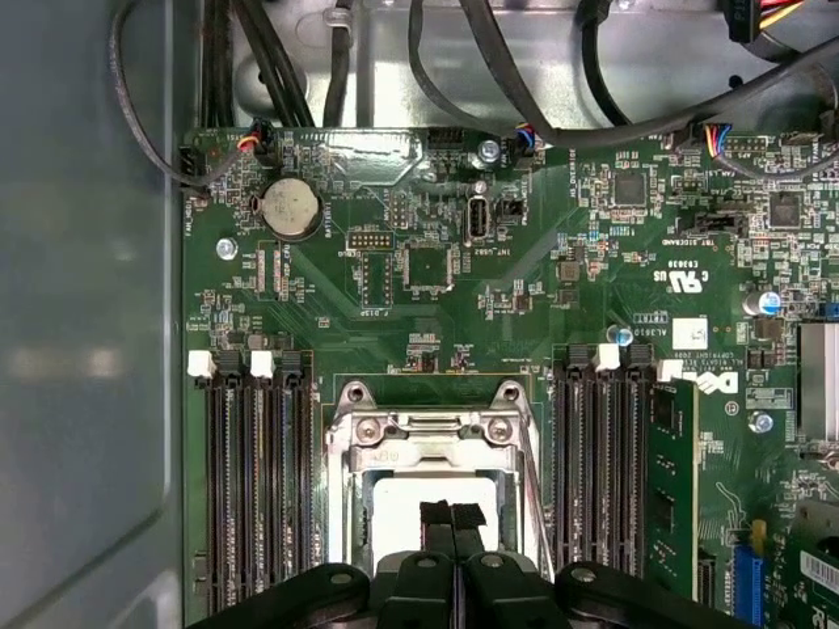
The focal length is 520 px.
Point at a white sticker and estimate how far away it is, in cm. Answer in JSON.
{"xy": [688, 330], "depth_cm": 19.0}
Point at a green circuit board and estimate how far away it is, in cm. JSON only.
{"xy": [643, 239], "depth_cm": 18.9}
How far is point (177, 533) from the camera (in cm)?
18.3
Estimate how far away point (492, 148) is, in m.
0.19
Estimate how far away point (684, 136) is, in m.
0.18
